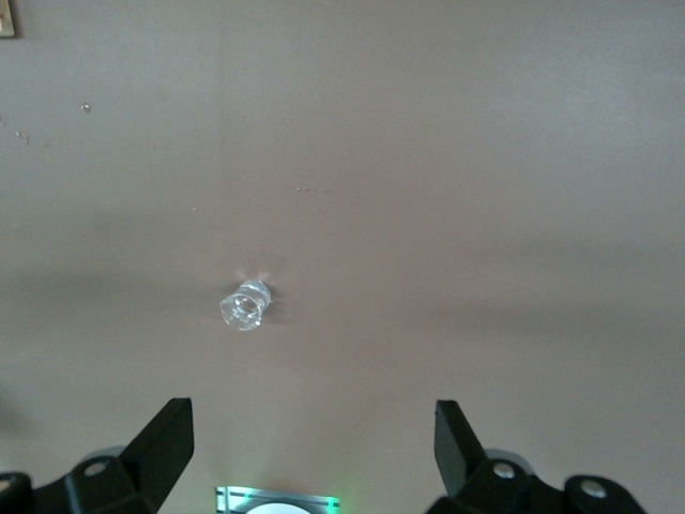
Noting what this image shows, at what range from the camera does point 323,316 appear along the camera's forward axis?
561 millimetres

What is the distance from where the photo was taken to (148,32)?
47.2 cm

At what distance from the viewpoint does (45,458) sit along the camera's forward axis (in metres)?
0.662

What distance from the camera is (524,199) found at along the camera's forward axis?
50.0 centimetres

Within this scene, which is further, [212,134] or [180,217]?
[180,217]

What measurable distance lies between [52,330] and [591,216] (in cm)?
74.5

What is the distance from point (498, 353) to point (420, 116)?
1.078 feet

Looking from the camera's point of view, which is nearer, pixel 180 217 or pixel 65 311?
pixel 180 217

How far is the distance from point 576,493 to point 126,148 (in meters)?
0.561

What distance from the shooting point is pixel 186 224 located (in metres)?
0.535

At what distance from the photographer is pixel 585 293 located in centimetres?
52.9

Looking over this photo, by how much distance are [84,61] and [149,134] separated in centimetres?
10.8

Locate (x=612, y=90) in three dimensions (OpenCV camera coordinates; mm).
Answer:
(300, -189, 459)

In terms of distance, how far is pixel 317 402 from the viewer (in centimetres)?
60.1

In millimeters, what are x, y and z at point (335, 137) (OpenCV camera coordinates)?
(-12, -144, 492)

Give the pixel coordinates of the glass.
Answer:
[244, 307]

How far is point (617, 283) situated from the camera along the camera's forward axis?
1.714ft

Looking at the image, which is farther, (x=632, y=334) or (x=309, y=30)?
(x=632, y=334)
